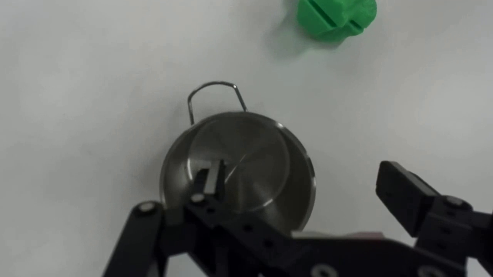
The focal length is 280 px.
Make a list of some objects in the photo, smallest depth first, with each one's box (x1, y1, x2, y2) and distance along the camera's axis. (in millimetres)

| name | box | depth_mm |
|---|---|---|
| green plastic object | [297, 0, 377, 42] | 178 |
| stainless steel pot | [160, 81, 315, 233] | 223 |

